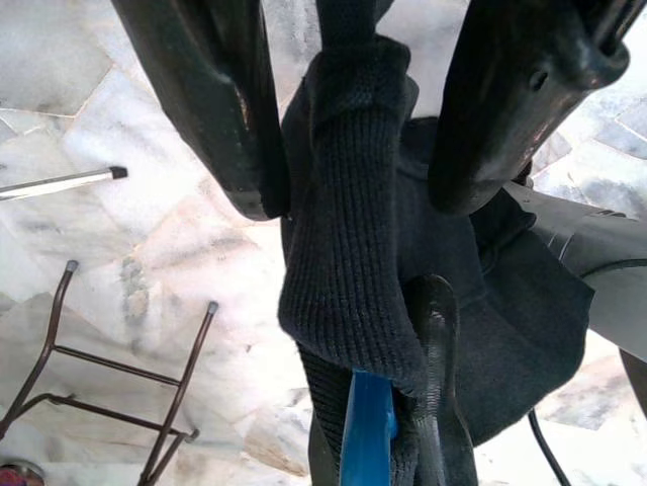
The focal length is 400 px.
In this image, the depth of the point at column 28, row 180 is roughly 93 cm.
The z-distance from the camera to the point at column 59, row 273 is 107 cm.
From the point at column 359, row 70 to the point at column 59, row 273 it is 123 cm.
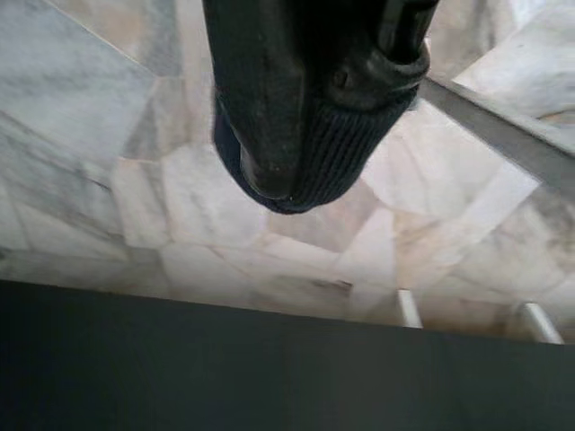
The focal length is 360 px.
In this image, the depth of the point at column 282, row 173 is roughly 7 cm.
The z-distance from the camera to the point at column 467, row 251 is 96 cm.
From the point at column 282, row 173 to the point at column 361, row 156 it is 2 cm.
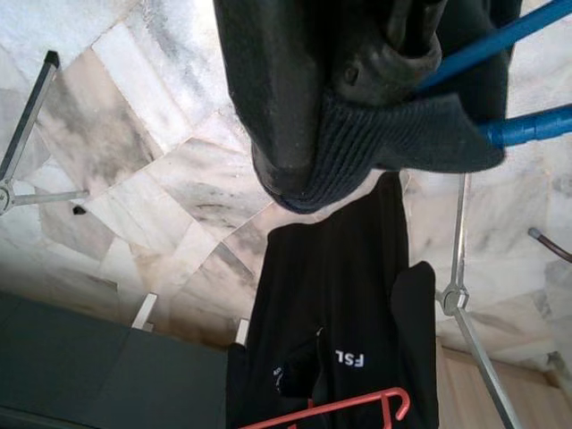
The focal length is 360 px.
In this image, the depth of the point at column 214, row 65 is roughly 83 cm.
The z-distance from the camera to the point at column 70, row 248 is 132 cm.
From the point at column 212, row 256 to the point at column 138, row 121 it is 52 cm.
